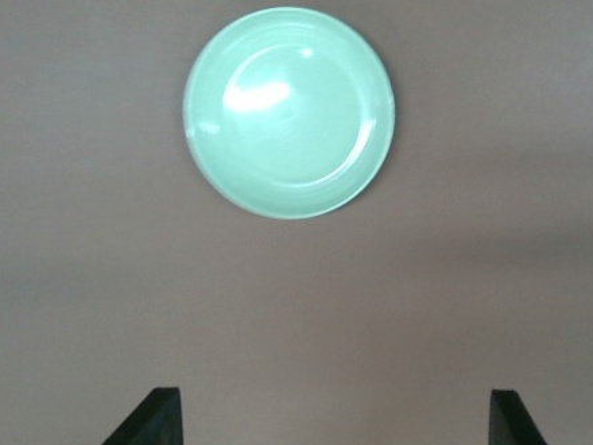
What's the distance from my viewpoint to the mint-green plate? 51.6 cm
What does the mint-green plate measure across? 20.1 cm
